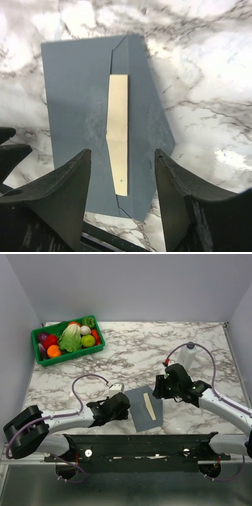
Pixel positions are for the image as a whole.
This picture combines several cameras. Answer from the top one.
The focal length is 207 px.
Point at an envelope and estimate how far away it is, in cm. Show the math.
Pixel: (77, 105)
Opposite edges: (101, 37), (121, 217)
Size in the image = sqrt((121 - 101)^2 + (217 - 37)^2) = 181 px
Real size: about 21.9 cm
Depth = focal length * real size / size in the image = 207 * 21.9 / 181 = 25.0 cm
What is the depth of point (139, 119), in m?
0.232
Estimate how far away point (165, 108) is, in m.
0.222
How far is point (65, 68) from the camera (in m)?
0.245
